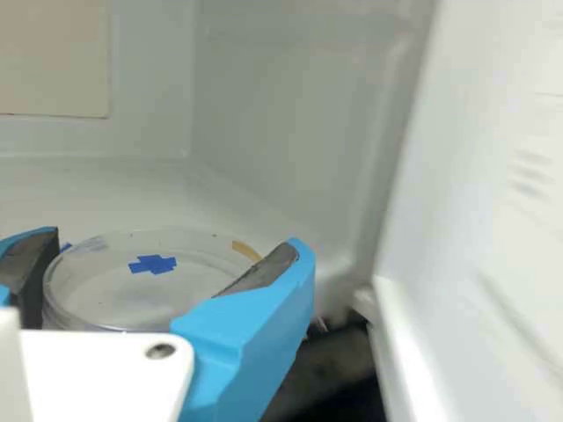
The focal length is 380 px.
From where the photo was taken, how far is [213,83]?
15.34 inches

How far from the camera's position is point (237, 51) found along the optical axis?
0.347m

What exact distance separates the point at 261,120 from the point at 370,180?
132 millimetres

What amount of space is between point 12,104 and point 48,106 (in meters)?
0.028

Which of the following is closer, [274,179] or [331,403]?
[331,403]

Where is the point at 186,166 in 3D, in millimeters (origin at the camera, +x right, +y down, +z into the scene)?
(-108, -48, 419)

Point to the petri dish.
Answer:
(105, 283)

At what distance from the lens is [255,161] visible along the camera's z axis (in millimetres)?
343

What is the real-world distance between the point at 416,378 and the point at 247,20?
299 millimetres

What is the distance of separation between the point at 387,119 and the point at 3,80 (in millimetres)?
336

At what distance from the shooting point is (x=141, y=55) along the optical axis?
0.387m

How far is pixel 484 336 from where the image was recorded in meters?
0.127

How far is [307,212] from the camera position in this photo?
288mm

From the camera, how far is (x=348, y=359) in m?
0.249

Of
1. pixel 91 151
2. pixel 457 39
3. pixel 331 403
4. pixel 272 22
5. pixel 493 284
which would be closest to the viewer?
pixel 493 284

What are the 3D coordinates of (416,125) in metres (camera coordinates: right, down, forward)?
(0.070, -0.046, 0.205)

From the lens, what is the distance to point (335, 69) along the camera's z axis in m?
0.253

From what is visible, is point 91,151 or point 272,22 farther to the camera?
point 91,151
